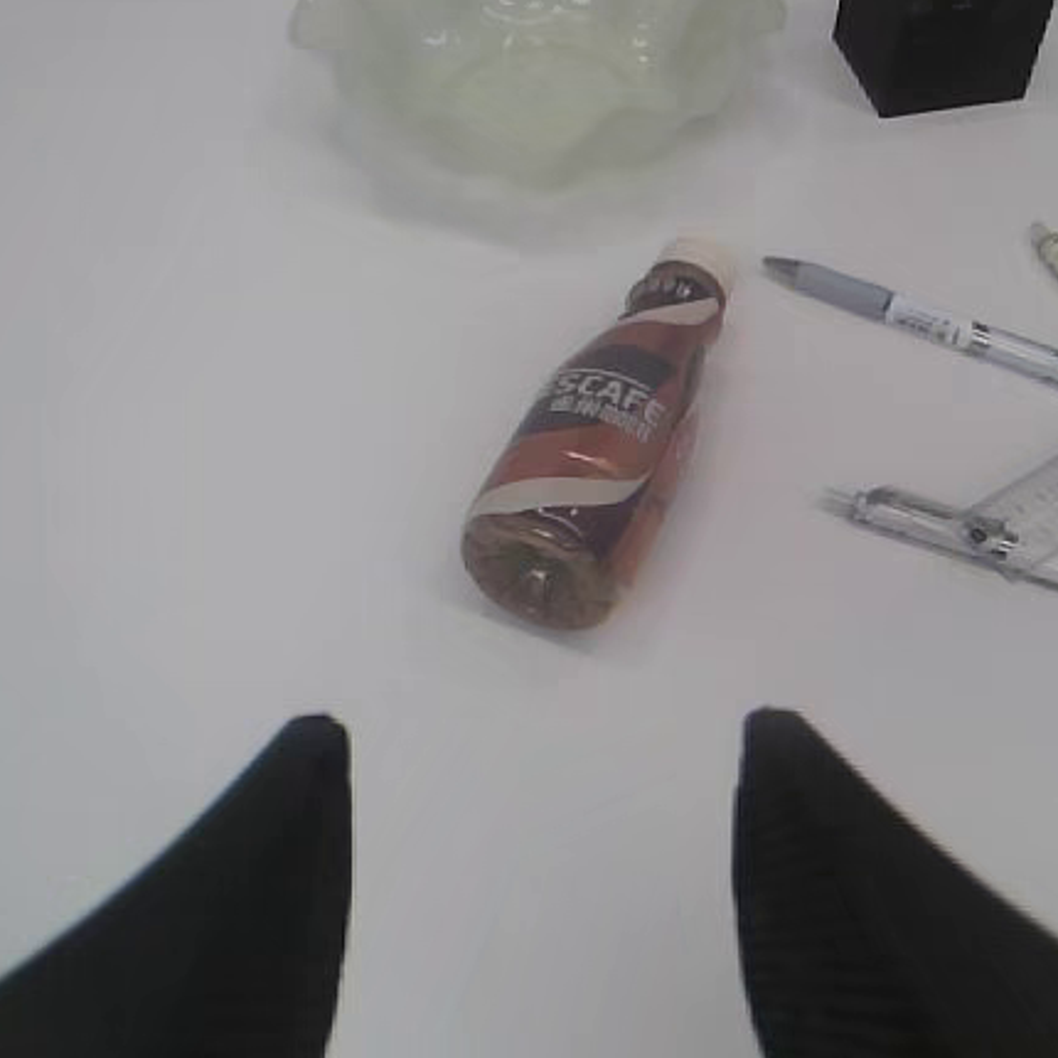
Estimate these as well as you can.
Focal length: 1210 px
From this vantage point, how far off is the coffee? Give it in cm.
Approx. 38.2 cm.
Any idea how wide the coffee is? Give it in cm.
Approx. 5.6 cm.
